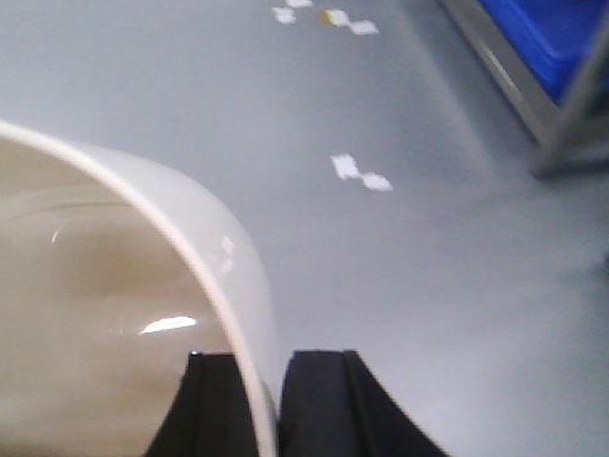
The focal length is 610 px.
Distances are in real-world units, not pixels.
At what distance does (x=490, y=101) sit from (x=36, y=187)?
154.9 cm

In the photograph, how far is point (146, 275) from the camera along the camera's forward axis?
20.4cm

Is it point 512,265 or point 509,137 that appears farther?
point 509,137

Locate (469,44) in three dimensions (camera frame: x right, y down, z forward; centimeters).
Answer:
(44.2, -49.6, 168.3)

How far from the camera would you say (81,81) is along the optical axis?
156.9cm

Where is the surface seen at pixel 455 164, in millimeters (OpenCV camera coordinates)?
(352, -150, 1451)

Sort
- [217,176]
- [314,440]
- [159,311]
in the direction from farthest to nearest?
1. [217,176]
2. [159,311]
3. [314,440]

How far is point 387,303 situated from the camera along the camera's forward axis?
1.231 m

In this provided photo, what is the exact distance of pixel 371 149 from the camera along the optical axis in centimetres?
146.8

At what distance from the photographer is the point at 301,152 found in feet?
4.784

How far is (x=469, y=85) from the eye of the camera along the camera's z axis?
1.610 meters

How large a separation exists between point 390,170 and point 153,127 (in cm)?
58.4

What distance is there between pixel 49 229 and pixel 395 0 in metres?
1.809

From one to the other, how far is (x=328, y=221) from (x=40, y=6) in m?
1.107

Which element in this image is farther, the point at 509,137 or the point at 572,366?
the point at 509,137

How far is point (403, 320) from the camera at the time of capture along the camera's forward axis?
3.979ft

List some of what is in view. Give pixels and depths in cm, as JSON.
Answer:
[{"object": "blue crate", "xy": [550, 10], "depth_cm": 164.7}, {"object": "steel rack", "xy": [587, 116], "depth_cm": 140.5}, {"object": "white bin", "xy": [64, 325], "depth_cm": 20.4}]

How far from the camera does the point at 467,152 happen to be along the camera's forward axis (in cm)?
147.3
